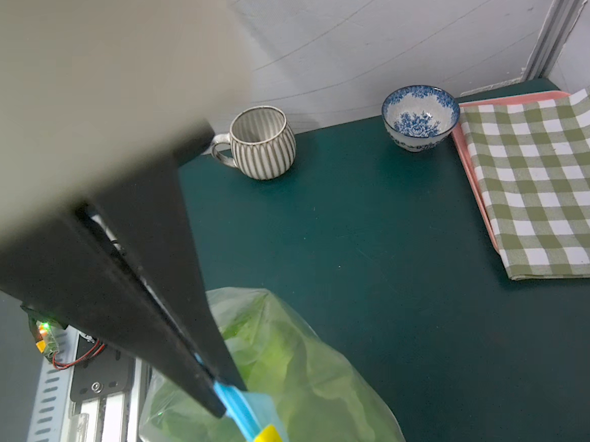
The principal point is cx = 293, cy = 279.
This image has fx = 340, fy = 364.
Input: xyz of the striped mug relative to the camera, in millimeters, axes x right, y down, z forward.
Output: (-91, -212, 571)
